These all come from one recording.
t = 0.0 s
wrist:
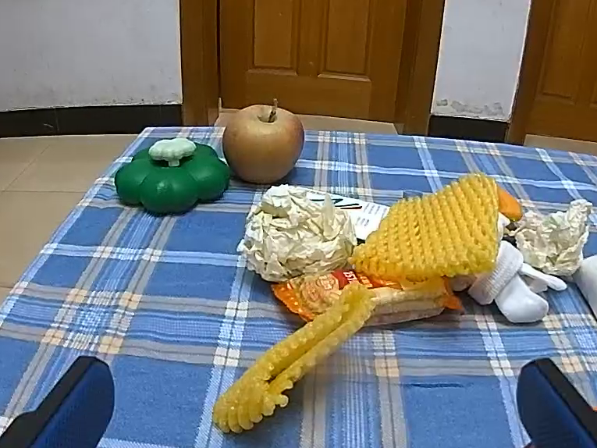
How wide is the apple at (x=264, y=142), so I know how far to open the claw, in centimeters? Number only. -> 6.8
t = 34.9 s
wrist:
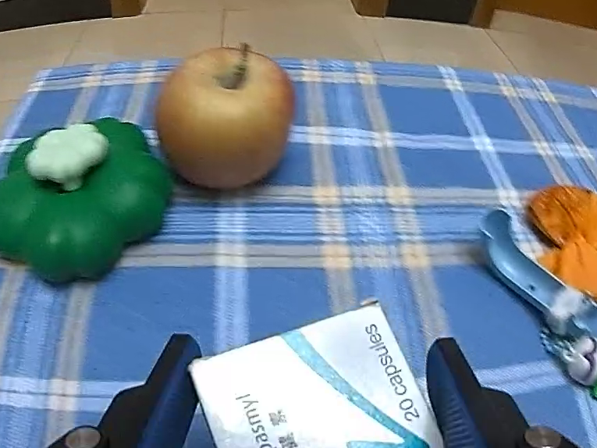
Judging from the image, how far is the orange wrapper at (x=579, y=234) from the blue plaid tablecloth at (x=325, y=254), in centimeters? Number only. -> 13.3
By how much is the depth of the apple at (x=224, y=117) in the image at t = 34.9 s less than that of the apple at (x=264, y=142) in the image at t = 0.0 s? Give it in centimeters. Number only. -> 18.2
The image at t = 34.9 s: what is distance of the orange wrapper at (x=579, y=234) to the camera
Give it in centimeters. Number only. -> 22.4
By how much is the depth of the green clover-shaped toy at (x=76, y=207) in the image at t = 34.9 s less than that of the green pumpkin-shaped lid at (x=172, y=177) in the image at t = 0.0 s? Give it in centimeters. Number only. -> 17.3
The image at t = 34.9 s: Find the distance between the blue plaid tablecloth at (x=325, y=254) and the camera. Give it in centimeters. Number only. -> 21.9
